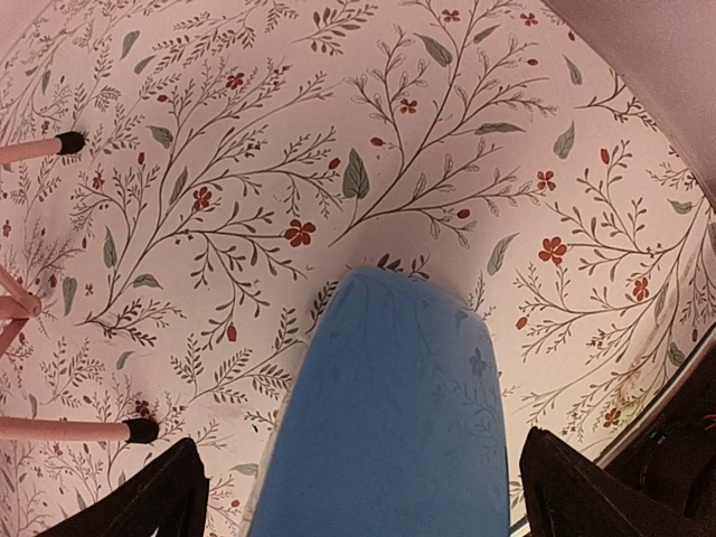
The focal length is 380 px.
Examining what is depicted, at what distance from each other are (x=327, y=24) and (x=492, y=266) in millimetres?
209

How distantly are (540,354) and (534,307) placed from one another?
31 millimetres

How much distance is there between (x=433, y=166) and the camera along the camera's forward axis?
0.762ft

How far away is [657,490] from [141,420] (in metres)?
0.367

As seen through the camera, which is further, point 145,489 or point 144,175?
point 144,175

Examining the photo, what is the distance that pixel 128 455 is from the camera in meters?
0.243

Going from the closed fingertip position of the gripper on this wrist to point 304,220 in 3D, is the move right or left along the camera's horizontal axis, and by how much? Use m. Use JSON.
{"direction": "left", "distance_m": 0.036}

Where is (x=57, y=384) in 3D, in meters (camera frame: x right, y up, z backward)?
(-0.266, -0.104, -0.252)

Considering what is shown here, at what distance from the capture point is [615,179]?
0.725 ft

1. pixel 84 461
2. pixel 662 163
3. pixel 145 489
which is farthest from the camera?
pixel 84 461

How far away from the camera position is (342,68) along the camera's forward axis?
240 millimetres

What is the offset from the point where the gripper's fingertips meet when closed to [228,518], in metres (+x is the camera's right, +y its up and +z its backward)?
(-0.100, -0.139, -0.140)

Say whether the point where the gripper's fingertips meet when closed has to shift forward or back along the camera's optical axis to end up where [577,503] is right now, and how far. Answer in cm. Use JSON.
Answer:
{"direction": "back", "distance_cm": 2.8}

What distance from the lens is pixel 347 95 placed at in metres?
0.239

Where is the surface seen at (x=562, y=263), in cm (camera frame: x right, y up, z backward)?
(13.0, 0.2, -22.3)

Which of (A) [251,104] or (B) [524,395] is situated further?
(A) [251,104]

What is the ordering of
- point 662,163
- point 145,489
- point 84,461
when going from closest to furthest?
point 145,489
point 662,163
point 84,461

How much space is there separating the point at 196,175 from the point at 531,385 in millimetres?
267

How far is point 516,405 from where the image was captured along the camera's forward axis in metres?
0.221

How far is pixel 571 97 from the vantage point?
0.741 ft

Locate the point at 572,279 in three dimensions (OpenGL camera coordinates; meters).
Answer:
(0.138, -0.008, -0.221)

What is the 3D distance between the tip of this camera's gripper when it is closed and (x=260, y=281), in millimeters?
165

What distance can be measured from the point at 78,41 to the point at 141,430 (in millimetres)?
371

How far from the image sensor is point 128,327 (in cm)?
24.6

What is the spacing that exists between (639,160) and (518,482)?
24.5 centimetres

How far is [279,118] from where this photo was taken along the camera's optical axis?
0.242 m
